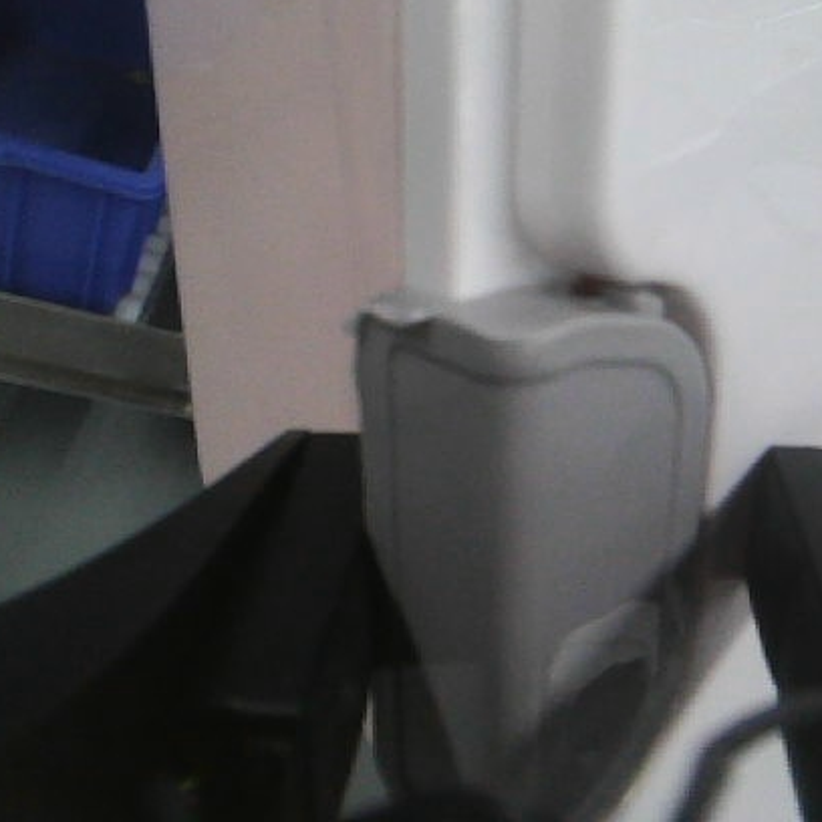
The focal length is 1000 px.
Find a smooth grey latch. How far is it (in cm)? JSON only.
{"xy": [534, 418], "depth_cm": 8.3}
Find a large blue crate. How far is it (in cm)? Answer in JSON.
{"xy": [83, 208], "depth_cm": 74.0}
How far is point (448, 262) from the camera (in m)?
0.09
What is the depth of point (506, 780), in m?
0.10
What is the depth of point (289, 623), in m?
0.08
